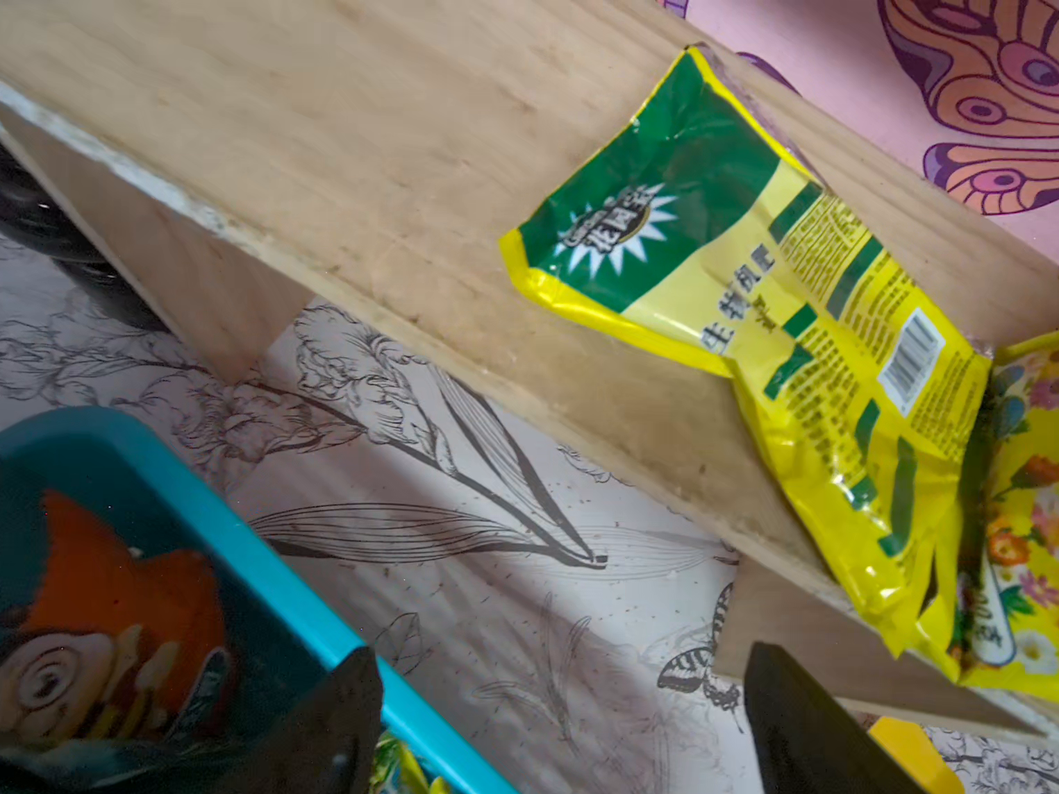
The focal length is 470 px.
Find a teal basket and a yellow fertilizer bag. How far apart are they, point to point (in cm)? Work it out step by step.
Teal basket: pixel (96, 455), depth: about 19.6 cm
Yellow fertilizer bag: pixel (694, 247), depth: about 12.2 cm
Offset across the image: about 23.8 cm
Depth offset = 19.6 - 12.2 = 7.4 cm
Total distance = sqrt(offset across the image^2 + depth offset^2) = sqrt(23.8^2 + 7.4^2) = 24.9 cm
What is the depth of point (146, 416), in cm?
29.2
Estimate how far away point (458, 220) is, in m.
0.142
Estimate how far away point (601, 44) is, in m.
0.191
